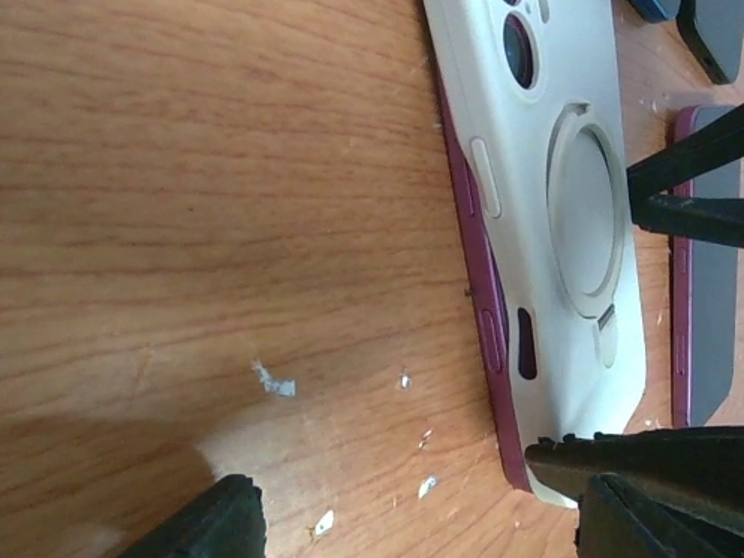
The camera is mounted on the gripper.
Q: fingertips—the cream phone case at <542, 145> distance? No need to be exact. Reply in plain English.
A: The cream phone case at <542, 145> lies roughly 85 mm from the fingertips.
